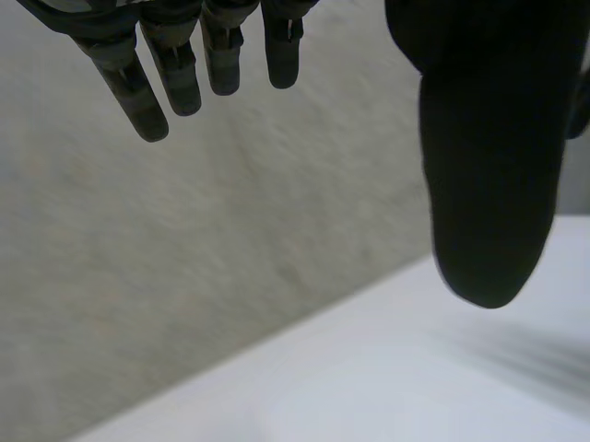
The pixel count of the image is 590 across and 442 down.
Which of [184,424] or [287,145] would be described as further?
[287,145]

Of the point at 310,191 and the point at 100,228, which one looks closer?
the point at 100,228

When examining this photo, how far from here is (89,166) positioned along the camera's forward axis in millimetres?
591

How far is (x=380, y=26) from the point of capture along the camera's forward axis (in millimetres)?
798

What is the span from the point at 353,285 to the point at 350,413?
35.0 centimetres

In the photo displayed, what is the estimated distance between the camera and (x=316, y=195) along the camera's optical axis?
29.56 inches

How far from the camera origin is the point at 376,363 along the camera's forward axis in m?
0.55

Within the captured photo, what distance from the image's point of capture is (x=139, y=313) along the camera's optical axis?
0.63 meters

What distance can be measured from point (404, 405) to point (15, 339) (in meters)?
0.59

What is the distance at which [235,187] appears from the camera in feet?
2.25

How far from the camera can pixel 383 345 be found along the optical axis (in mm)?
590

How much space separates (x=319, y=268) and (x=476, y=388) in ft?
1.22

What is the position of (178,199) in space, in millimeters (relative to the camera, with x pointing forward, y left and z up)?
(646, 210, 44)

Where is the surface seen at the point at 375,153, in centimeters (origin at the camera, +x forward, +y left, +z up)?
(80.2, -17.7, 15.7)

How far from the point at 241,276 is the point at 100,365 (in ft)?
0.92

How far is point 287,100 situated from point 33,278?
0.54 metres

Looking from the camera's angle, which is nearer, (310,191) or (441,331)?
(441,331)

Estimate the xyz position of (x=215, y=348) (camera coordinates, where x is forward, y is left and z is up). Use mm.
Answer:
(679, 152, -235)

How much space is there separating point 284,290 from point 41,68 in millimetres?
558

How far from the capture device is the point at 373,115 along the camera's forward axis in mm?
799

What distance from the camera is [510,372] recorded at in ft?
1.53
